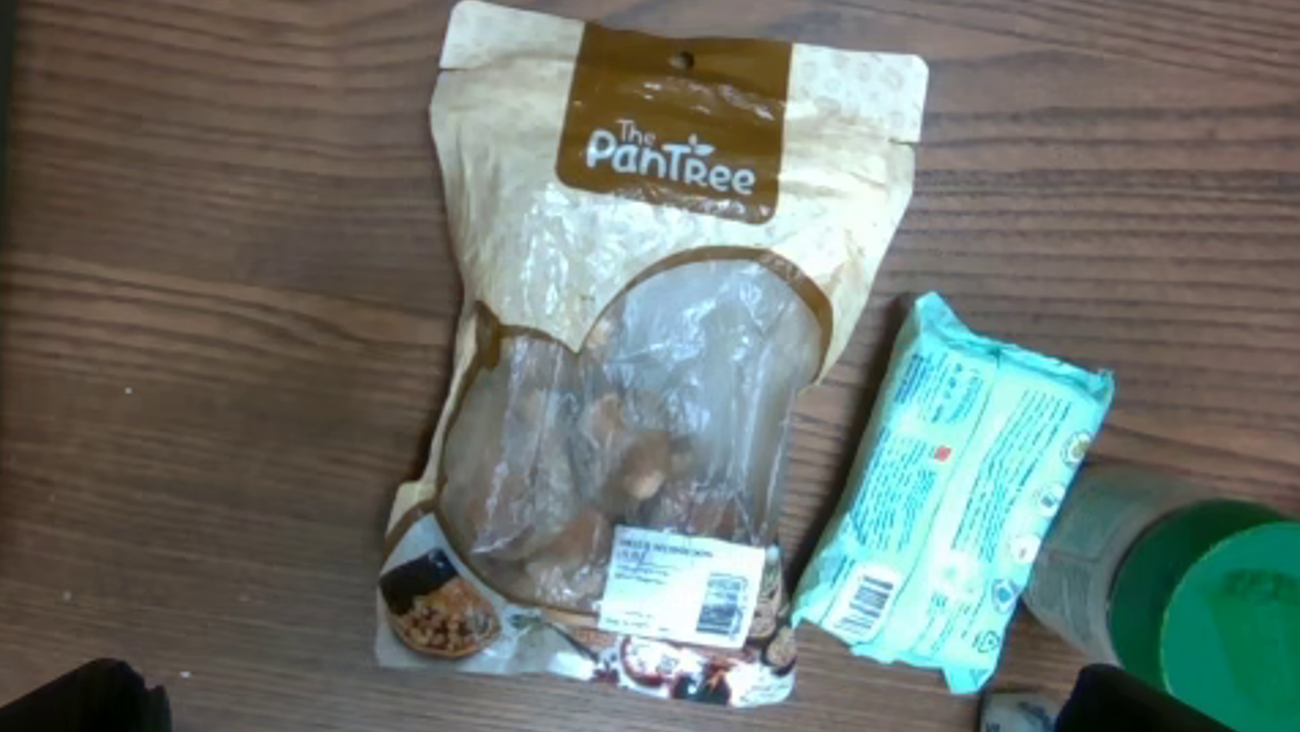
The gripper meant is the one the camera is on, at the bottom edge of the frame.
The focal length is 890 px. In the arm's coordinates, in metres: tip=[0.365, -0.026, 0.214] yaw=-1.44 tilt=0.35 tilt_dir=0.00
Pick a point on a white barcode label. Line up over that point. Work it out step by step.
White barcode label: at (684, 580)
Going straight down, the gripper lands at: (550, 445)
Error right in the picture ≈ 0.043 m
Error up in the picture ≈ -0.043 m
Picture right, in the arm's axes = (cos(yaw), sin(yaw)) = (cos(-1.44), sin(-1.44)) = (0.130, -0.991)
Picture up, in the arm's axes = (-sin(yaw), cos(yaw)) = (0.991, 0.130)
Move = error right · picture right + error up · picture up = 0.043 · (0.130, -0.991) + (-0.043) · (0.991, 0.130) = (-0.037, -0.048) m
Target = tip + move = (0.365, -0.026) + (-0.037, -0.048) = (0.328, -0.074) m
Distance to move = √((-0.037)² + (-0.048)²) = 0.061 m
Already lined up (within 0.02 m)? 0.061 ≥ 0.02, so no
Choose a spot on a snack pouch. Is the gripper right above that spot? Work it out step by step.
Snack pouch: at (678, 170)
Going straight down, the gripper lands at: (550, 445)
Error right in the picture ≈ 0.039 m
Error up in the picture ≈ 0.086 m
Picture right, in the arm's axes = (cos(yaw), sin(yaw)) = (cos(-1.44), sin(-1.44)) = (0.130, -0.991)
Picture up, in the arm's axes = (-sin(yaw), cos(yaw)) = (0.991, 0.130)
Move = error right · picture right + error up · picture up = 0.039 · (0.130, -0.991) + 0.086 · (0.991, 0.130) = (0.090, -0.027) m
Target = tip + move = (0.365, -0.026) + (0.090, -0.027) = (0.455, -0.053) m
Distance to move = √(0.090² + (-0.027)²) = 0.094 m
Lined up (within 0.02 m)? 0.094 ≥ 0.02, so no
